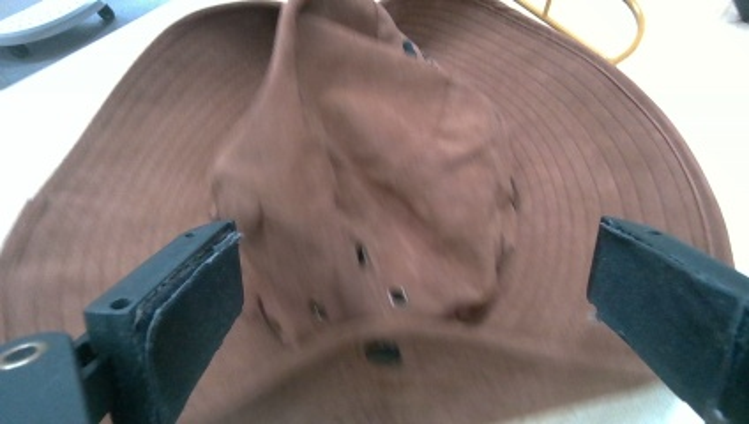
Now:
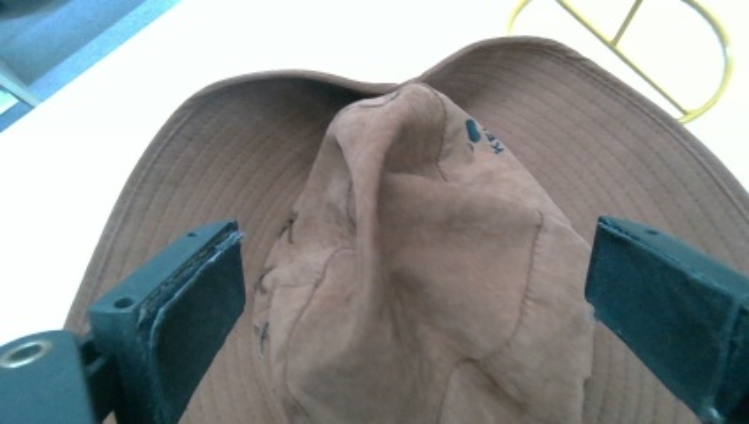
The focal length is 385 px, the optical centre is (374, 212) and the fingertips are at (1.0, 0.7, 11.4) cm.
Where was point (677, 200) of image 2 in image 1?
[590, 109]
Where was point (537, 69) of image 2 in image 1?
[473, 20]
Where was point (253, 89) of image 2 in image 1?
[228, 22]
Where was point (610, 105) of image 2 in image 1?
[534, 44]
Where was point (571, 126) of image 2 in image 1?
[503, 64]
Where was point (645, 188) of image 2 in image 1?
[565, 103]
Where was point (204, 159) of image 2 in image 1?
[181, 83]
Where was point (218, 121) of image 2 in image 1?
[196, 50]
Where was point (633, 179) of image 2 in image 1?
[554, 98]
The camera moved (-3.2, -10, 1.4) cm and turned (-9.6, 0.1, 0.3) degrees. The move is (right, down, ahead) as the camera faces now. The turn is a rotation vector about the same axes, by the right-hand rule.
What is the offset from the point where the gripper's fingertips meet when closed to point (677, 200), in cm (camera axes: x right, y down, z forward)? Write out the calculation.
Same point in image 1: (590, 109)
Lens distortion: small
With the camera's turn undone = (590, 109) rotated by (9.6, -0.1, -0.3) degrees = (602, 35)
Parallax in y = 35 - 200 = -165 px
Pixels from centre = 35 - 212 = -177 px
Depth = (focal length · move down - pixels from centre · move ahead) / parallax = (385 · (-10) - (-177) · 1.4) / (-165) = (-3850 - (-247.8)) / (-165) = -3602.2 / (-165) = 21.8 cm
Right of the camera ≈ 17.4 cm
Down from the camera ≈ -0.7 cm
From the fingertips = (right, down, depth) - fingertips = (17.4, -0.7, 21.8) - (1.0, 0.7, 11.4) = (16.4, -1.4, 10.4) cm
Between the fingers? no
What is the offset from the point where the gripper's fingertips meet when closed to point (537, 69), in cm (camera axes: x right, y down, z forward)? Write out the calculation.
Same point in image 1: (473, 20)
Lens distortion: small
With the camera's turn undone = (473, 20) rotated by (9.6, -0.1, -0.3) degrees = (482, -69)
Parallax in y = -69 - 69 = -138 px
Pixels from centre = -69 - 212 = -281 px
Depth = (focal length · move down - pixels from centre · move ahead) / parallax = (385 · (-10) - (-281) · 1.4) / (-138) = (-3850 - (-393.4)) / (-138) = -3456.6 / (-138) = 25.0 cm
Right of the camera = (x - centre x) · depth / focal length = (537 - 374) · 25.0 / 385 = 10.6 cm
Down from the camera = (y - centre y) · depth / focal length = (69 - 212) · 25.0 / 385 = -9.3 cm
From the fingertips = (right, down, depth) - fingertips = (10.6, -9.3, 25.0) - (1.0, 0.7, 11.4) = (9.6, -10.0, 13.6) cm
Between the fingers? no
